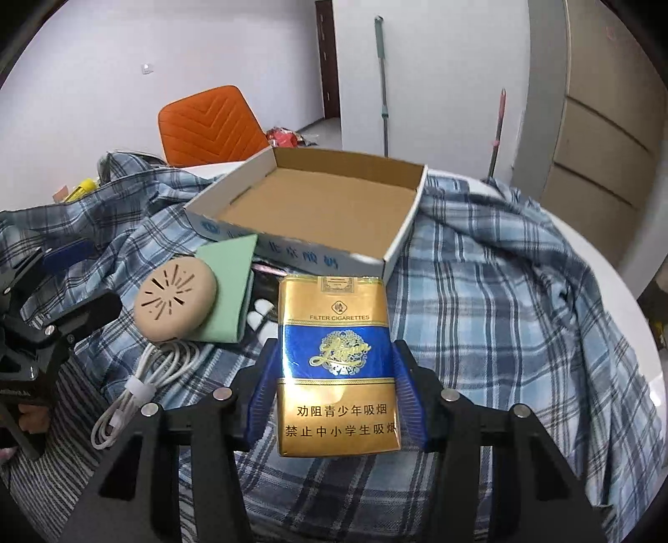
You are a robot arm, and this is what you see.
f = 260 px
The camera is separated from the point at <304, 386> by 10.0 cm.
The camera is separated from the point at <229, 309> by 17.9 cm.
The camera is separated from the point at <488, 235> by 22.8 cm.
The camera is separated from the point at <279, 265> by 24.1 cm.
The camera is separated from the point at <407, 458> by 12.0 cm.
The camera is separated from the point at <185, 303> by 16.5 cm.
